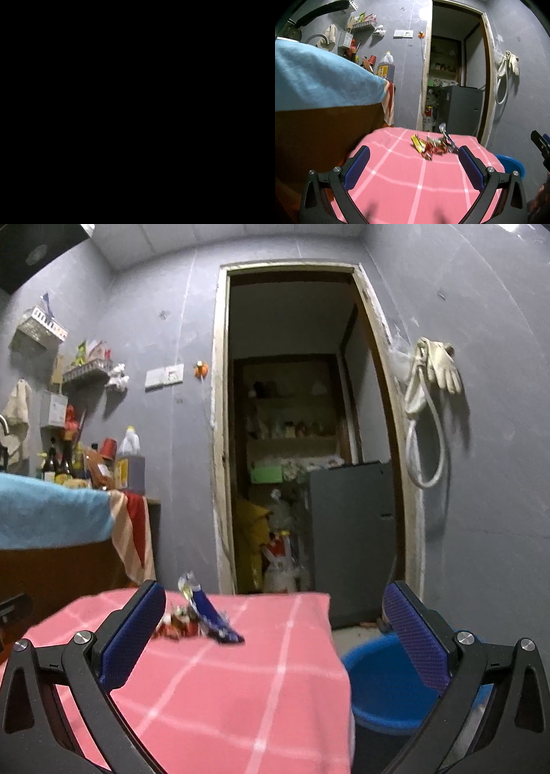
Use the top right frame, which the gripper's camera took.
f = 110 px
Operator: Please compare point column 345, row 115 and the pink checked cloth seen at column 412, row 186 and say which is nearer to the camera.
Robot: The pink checked cloth seen at column 412, row 186 is in front.
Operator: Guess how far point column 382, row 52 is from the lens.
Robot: I'd say 76.8 centimeters.
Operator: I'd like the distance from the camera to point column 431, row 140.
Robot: Point column 431, row 140 sits about 37.7 centimeters away.
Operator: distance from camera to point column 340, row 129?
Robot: 21.0 centimeters.
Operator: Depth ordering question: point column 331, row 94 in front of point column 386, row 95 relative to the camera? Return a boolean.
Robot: True
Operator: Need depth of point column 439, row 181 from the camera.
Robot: 19.6 centimeters from the camera.
